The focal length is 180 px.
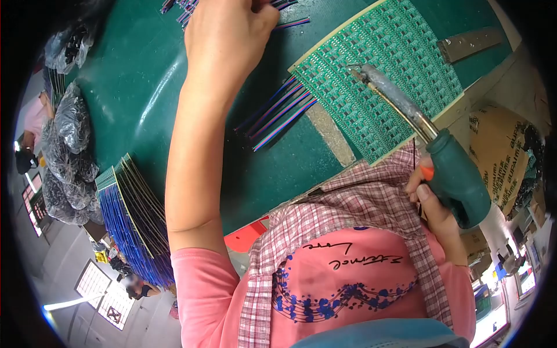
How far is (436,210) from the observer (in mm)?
135

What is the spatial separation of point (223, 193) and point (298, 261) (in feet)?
0.572

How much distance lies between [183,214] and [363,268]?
0.218 metres

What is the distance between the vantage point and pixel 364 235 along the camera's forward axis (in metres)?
0.190

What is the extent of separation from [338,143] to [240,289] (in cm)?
21.9

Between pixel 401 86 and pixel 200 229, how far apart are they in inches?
12.58

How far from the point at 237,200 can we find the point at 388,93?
0.271 meters

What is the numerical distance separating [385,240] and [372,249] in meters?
0.020

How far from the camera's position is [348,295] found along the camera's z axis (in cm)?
14.0

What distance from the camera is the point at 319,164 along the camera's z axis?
9.45 inches

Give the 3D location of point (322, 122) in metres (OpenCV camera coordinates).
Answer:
(0.047, -0.066, 0.208)

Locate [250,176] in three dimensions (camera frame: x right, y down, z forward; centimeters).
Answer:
(-5.2, -0.1, 26.9)

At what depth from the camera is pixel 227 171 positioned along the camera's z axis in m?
0.269

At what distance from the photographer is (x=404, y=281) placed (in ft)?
0.412

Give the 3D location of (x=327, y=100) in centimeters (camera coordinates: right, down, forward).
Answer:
(5.1, -9.0, 19.1)

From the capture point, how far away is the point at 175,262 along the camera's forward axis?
18.2cm

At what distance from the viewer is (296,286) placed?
0.166m

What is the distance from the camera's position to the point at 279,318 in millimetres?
142
